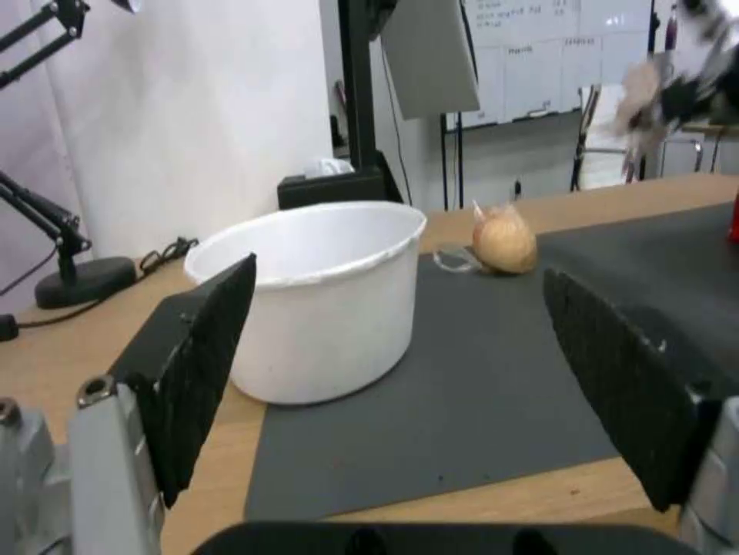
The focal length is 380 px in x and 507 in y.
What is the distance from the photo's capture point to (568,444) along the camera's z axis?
0.25 m

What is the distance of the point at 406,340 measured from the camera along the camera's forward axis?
348 millimetres

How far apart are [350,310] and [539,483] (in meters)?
0.15

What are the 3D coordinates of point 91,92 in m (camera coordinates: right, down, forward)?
(-0.551, -0.277, 0.736)

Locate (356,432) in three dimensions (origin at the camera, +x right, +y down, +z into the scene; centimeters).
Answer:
(-0.9, 8.6, 27.9)

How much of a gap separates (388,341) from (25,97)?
810mm

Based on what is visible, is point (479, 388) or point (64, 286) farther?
point (64, 286)

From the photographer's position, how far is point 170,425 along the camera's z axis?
0.08m

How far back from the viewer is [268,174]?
0.80 metres

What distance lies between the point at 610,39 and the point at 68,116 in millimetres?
3465

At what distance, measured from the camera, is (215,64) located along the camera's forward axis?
2.443 feet

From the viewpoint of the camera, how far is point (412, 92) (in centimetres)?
197.8

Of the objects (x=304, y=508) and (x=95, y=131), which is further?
(x=95, y=131)

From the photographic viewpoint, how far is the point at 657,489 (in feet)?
0.26

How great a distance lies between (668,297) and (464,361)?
24.2 centimetres

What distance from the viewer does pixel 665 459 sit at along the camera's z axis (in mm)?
77

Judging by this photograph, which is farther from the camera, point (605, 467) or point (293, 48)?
point (293, 48)
